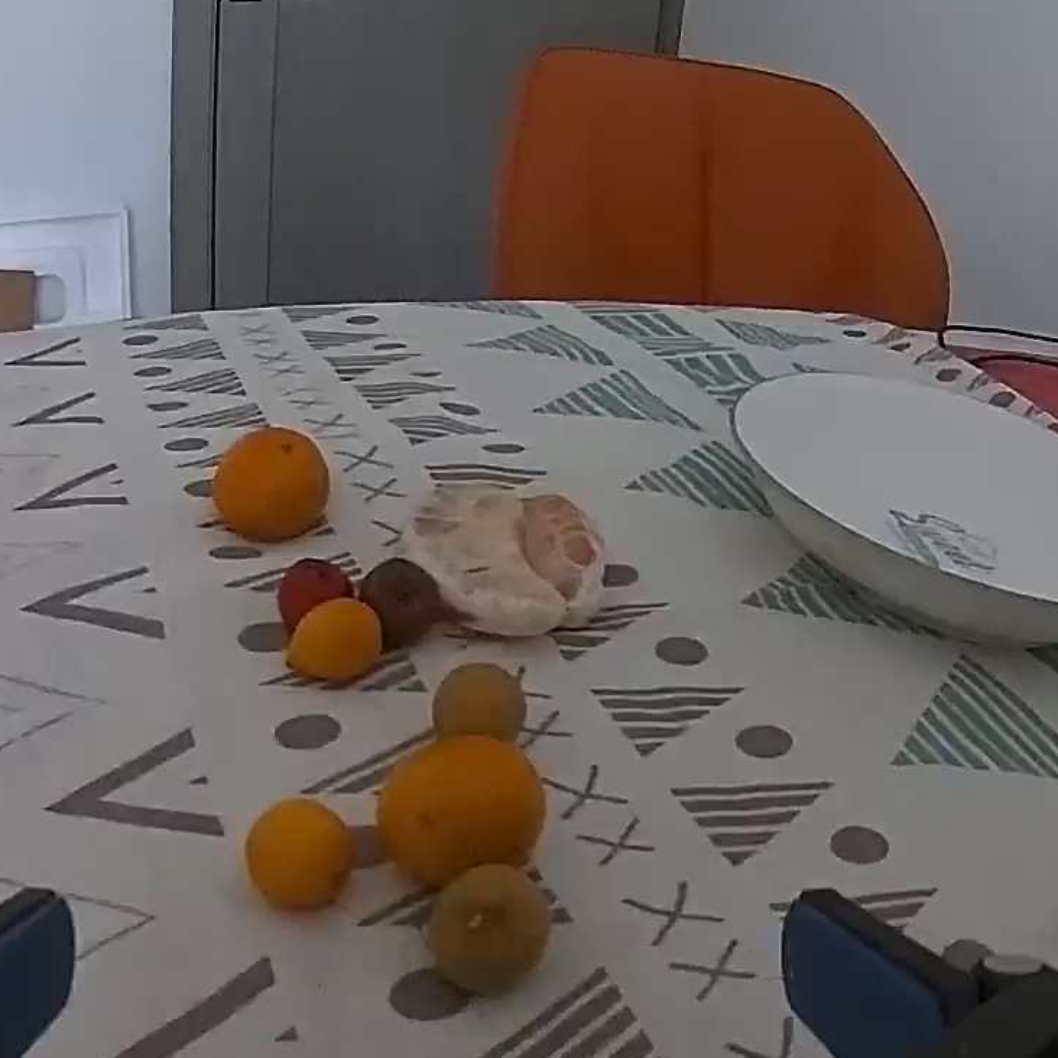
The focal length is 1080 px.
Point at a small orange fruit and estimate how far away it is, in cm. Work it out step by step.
Location: (271, 483)
Opposite edges: (211, 479), (326, 489)
Size in pixels = sqrt((326 - 211)^2 + (489 - 479)^2) = 115 px
Physical size ≈ 4.1 cm
Depth = focal length * physical size / size in pixels = 1080 * 4.1 / 115 = 38.5 cm
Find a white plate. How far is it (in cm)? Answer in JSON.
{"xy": [961, 509], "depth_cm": 44.0}
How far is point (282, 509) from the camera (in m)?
0.369
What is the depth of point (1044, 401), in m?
0.634
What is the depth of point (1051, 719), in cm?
32.6
